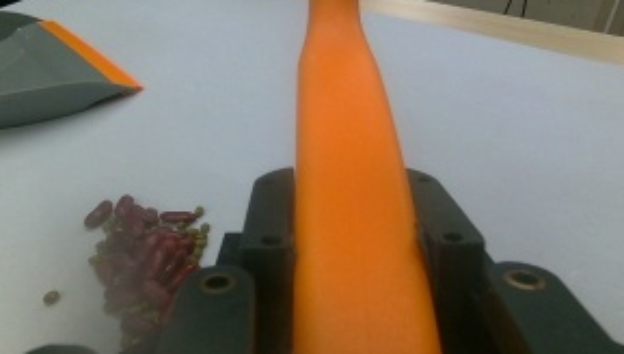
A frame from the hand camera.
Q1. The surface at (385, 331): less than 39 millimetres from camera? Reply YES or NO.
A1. NO

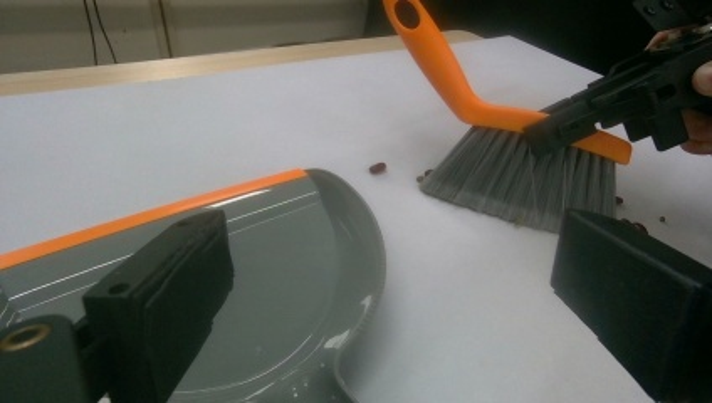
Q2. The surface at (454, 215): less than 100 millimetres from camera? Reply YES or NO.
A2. NO

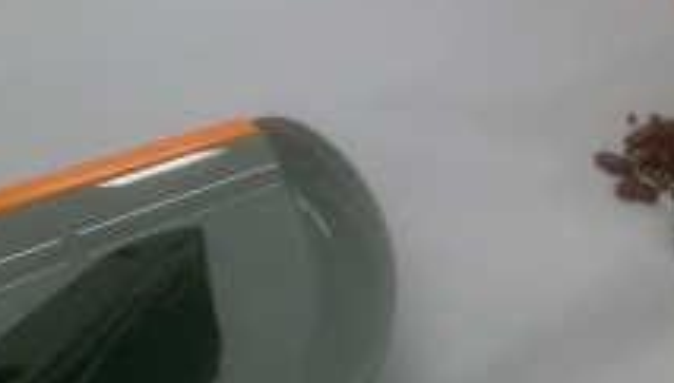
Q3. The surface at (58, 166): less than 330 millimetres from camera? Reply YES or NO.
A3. YES

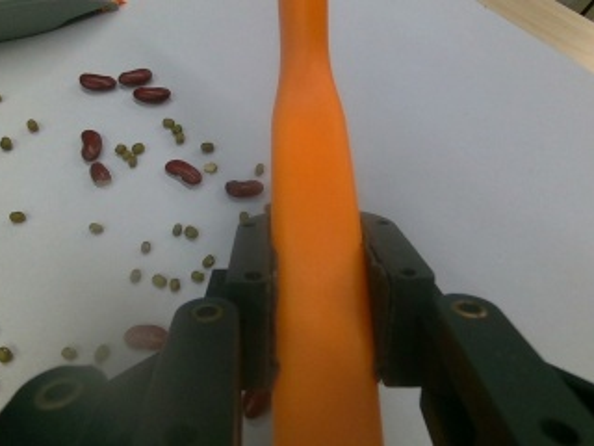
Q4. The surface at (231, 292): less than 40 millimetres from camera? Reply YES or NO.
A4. NO

